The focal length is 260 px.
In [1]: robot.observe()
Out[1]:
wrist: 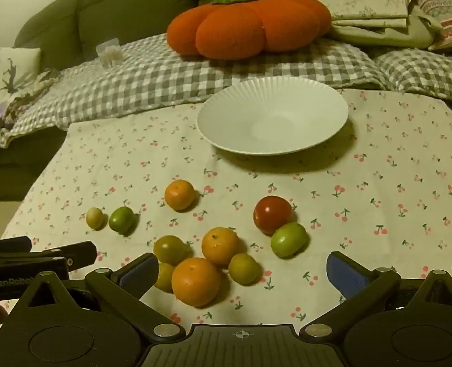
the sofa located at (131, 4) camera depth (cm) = 82.1
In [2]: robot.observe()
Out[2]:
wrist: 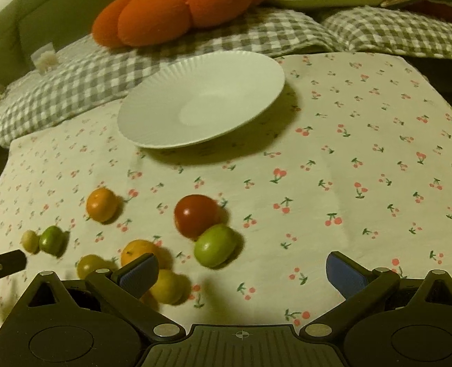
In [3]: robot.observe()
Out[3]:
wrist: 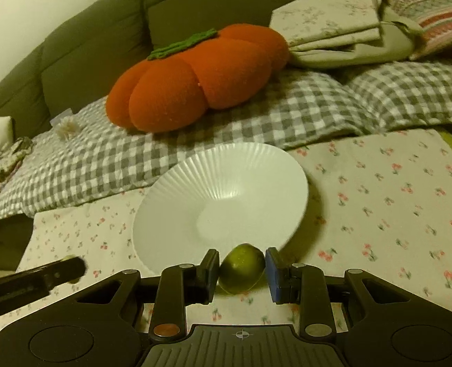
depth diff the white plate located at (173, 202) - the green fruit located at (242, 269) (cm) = 21.9
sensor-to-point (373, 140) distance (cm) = 31.0
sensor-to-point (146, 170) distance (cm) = 41.6
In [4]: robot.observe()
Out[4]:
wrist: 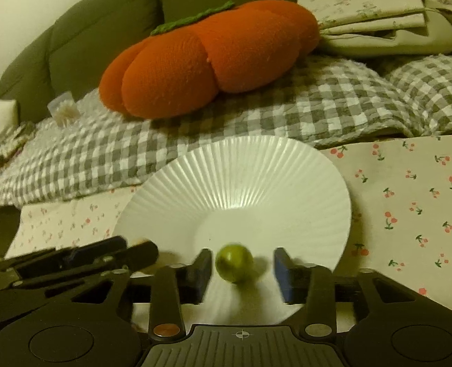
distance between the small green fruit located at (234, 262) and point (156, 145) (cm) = 21.9
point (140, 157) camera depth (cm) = 34.0
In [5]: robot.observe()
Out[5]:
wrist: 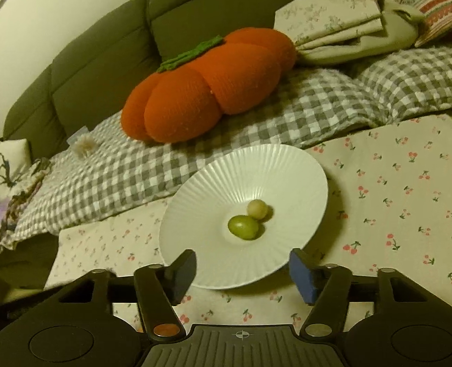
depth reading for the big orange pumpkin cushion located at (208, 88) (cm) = 37.2
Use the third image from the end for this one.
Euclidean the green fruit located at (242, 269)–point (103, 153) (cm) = 42.6
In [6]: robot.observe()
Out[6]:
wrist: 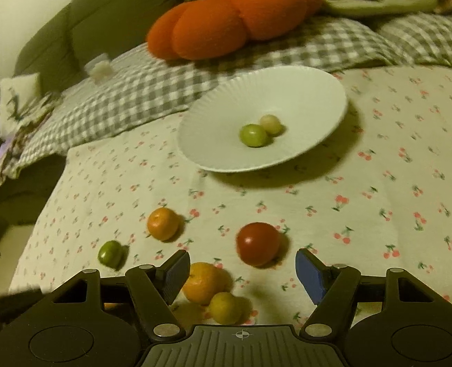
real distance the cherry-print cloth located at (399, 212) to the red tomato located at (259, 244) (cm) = 12.7
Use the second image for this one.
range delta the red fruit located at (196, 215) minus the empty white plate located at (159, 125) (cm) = -11.0
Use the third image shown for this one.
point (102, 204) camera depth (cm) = 43.8
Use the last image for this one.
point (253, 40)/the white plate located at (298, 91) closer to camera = white plate located at (298, 91)
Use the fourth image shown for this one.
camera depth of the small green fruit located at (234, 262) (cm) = 17.3
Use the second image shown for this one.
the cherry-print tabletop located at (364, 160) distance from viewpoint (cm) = 22.7
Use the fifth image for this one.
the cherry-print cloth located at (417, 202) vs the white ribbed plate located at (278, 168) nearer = cherry-print cloth
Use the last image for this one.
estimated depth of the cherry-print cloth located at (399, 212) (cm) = 18.9
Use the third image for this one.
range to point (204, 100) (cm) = 37.3
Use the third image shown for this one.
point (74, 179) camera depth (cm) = 45.9
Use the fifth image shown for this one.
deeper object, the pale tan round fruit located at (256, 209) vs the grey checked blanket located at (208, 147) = grey checked blanket
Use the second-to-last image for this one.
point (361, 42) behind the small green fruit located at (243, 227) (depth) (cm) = 10.1
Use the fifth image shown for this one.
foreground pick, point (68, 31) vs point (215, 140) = point (215, 140)
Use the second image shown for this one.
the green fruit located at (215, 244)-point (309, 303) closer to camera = point (309, 303)
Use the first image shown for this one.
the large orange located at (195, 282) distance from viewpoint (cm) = 20.2
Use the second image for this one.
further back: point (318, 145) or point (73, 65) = point (73, 65)
